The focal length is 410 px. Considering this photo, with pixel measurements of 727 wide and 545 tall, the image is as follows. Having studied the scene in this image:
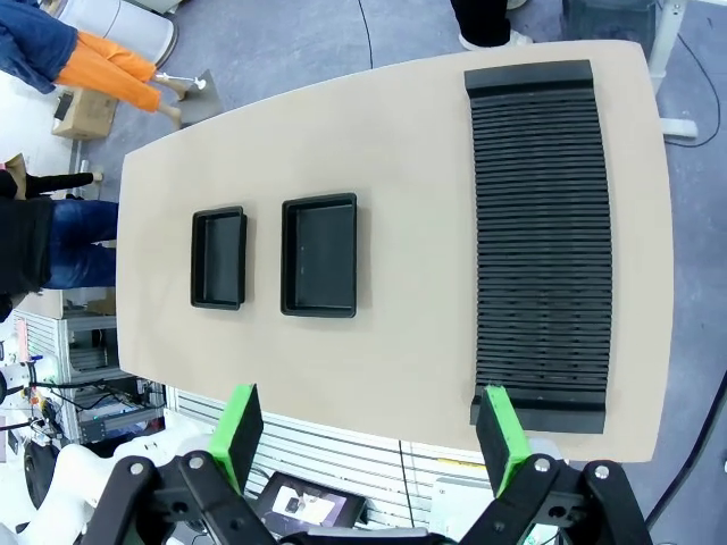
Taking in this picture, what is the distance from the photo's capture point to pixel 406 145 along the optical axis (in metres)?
0.59

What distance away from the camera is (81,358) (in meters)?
2.08

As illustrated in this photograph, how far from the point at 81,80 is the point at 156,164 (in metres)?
1.34

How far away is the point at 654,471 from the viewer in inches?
42.63

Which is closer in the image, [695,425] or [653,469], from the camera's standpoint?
[695,425]

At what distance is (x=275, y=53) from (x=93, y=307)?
168.4 centimetres

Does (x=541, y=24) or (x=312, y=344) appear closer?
(x=312, y=344)

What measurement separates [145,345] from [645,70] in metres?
1.15

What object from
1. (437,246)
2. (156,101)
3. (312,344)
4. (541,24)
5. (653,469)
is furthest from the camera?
(156,101)

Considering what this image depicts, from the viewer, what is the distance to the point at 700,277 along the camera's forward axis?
1034 mm

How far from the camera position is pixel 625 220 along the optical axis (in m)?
0.45

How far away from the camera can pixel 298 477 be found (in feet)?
2.81

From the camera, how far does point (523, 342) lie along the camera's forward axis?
49.4 centimetres

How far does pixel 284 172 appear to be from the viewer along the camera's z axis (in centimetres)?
69.6

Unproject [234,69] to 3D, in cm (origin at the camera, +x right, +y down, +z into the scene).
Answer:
(-71.3, -118.6, 196.4)

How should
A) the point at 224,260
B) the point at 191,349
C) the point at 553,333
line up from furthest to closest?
the point at 191,349 > the point at 224,260 > the point at 553,333

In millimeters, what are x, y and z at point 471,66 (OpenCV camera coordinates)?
(165, -328, 538)

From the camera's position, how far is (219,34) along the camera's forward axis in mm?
2047

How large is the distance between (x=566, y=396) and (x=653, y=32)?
1160 mm

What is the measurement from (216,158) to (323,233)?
0.32 m

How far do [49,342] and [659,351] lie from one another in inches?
89.06

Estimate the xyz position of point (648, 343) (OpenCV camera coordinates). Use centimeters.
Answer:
(37.2, 7.9, 43.4)

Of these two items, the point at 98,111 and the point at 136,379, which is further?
the point at 98,111
